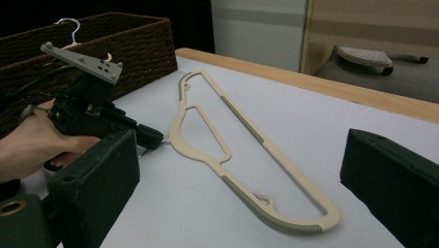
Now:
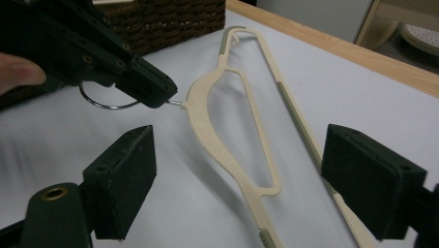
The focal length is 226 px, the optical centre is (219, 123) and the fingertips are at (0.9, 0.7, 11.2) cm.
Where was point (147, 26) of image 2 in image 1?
[121, 76]
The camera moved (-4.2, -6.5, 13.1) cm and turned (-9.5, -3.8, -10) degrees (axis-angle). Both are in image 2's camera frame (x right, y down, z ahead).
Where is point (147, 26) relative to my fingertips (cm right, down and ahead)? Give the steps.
In image 1: (121, 76)
Lens distortion: small
Without the rotation = (121, 76) rotated by (9.5, 3.8, 10) degrees = (147, 21)
Disparity in y = 21 - 26 = -5 px, too small to triangulate
Depth ≈ 30.9 cm
Right of the camera ≈ -9.9 cm
Down from the camera ≈ -13.5 cm
From the fingertips = (right, down, depth) - fingertips = (-9.9, -13.5, 30.9) - (0.9, 0.7, 11.2) = (-10.8, -14.2, 19.7) cm
Between the fingers? no
